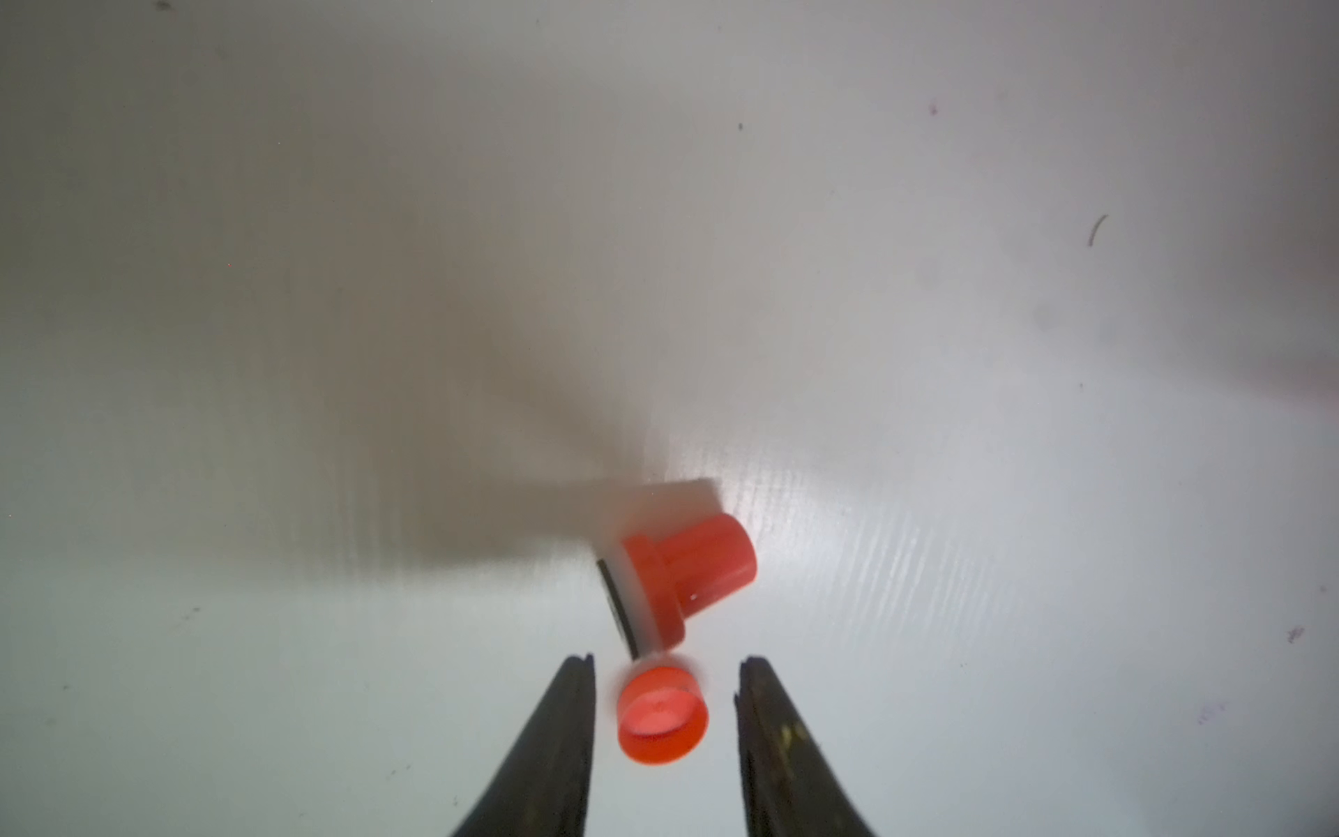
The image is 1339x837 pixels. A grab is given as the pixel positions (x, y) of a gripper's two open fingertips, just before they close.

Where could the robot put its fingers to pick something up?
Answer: [[540, 601], [811, 555]]

